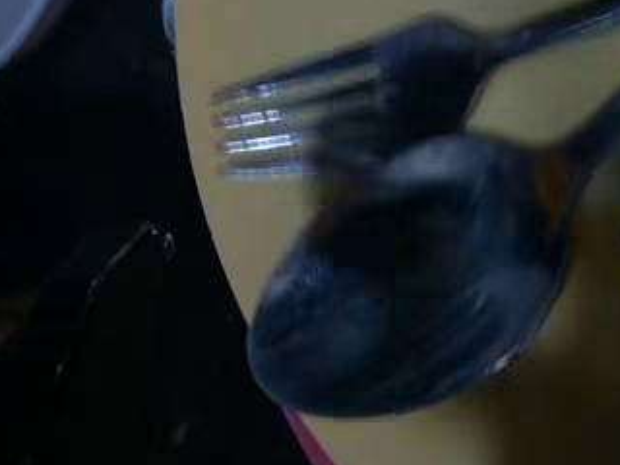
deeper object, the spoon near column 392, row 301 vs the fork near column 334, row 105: the fork
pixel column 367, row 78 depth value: 6 inches
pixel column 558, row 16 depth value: 5 inches
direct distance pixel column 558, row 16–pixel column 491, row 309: 2 inches
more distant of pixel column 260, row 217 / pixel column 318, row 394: pixel column 260, row 217
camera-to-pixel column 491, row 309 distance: 4 inches
